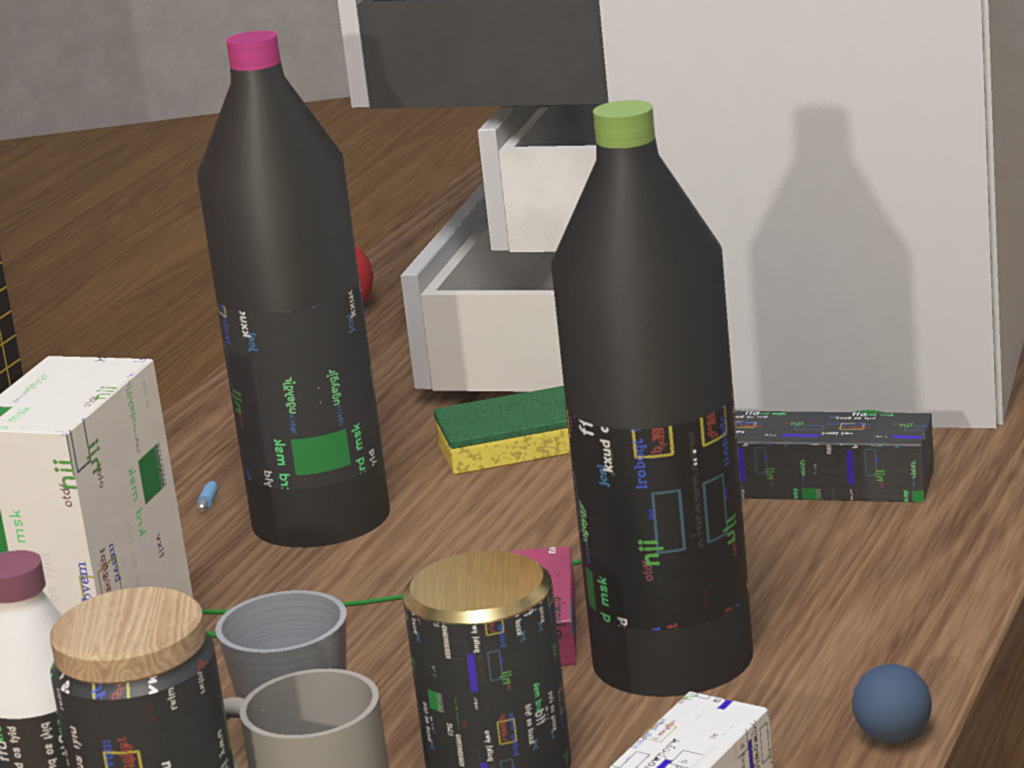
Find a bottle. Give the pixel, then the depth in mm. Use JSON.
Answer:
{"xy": [290, 309], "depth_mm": 1523}

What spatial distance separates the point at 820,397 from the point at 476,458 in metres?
0.226

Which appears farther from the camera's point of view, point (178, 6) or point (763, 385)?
point (178, 6)

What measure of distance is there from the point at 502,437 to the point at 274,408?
6.88 inches

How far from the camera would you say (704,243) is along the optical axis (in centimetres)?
129.6

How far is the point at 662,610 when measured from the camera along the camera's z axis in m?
1.344

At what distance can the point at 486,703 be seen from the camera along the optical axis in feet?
4.104

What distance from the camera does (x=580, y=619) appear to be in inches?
57.33

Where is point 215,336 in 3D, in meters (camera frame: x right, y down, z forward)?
(-0.441, -0.071, 3.824)

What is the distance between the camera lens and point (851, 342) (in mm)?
1645

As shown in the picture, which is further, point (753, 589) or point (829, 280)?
point (829, 280)

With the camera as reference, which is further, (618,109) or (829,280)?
(829,280)

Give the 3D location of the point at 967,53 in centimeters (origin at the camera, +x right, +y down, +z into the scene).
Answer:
(27.5, -19.9, 155.1)

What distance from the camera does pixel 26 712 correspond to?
1.206 m

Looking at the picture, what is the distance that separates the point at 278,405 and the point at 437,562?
0.942ft

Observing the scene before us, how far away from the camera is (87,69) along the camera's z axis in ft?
16.153

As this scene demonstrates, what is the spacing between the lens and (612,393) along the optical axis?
1303mm

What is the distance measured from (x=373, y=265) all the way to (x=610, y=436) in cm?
77.4

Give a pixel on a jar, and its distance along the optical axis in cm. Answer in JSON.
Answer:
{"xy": [138, 683], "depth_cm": 115.1}
